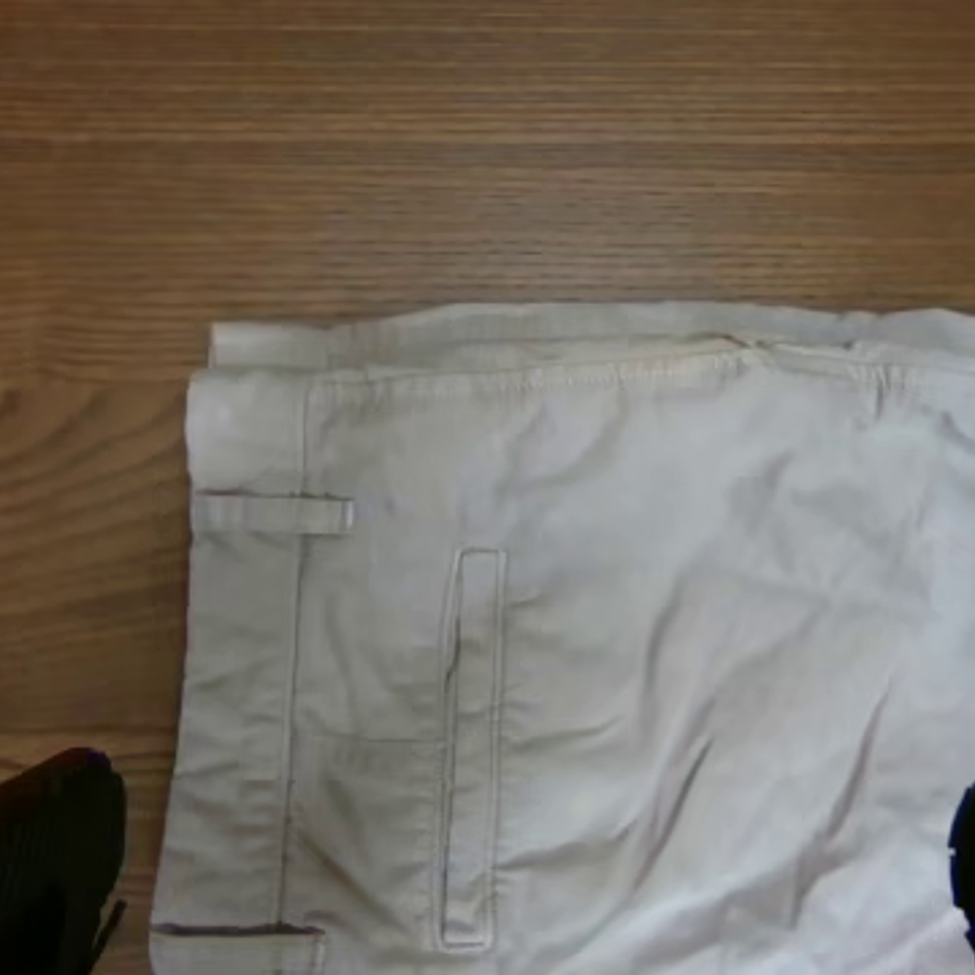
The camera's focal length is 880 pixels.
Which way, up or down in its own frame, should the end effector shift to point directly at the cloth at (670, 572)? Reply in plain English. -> The gripper should go down.
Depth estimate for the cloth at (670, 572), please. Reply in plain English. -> The cloth sits about 13.4 inches away.
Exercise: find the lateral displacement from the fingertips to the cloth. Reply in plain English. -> Best guess: 1.9 inches right.
